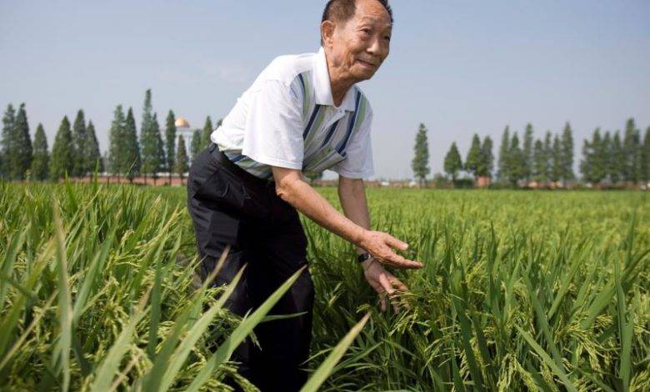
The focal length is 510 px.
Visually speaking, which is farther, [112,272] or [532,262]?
[532,262]

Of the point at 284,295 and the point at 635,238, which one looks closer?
the point at 284,295

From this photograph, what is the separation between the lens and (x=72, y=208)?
87.4 inches

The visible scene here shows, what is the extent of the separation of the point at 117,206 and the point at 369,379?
1538 millimetres

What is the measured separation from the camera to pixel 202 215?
2225 mm

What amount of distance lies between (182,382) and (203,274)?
3.84 feet

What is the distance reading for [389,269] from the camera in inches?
93.4

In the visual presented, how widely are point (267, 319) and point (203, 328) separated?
0.40 meters

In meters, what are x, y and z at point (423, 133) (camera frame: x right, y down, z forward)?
(13.71, -8.62, 71.12)

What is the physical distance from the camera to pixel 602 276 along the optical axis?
6.79 ft

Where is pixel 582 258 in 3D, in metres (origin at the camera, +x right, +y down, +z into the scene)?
(1.07, 0.26, 2.14)

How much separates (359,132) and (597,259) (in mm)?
1190

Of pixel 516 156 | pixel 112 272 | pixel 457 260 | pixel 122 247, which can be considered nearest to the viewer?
pixel 112 272

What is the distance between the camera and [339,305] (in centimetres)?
247

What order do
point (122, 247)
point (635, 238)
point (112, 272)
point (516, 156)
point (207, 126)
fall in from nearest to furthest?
point (112, 272) → point (122, 247) → point (635, 238) → point (207, 126) → point (516, 156)

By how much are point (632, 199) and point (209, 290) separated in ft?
71.5

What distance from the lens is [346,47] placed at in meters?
1.98

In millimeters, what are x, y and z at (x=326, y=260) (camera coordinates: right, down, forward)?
(7, 337, 2672)

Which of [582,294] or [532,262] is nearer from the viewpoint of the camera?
[582,294]

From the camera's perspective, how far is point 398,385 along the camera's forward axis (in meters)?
1.92

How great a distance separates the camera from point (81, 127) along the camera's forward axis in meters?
52.4

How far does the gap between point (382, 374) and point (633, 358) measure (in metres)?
0.90

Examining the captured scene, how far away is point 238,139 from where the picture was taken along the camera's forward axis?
7.06 ft
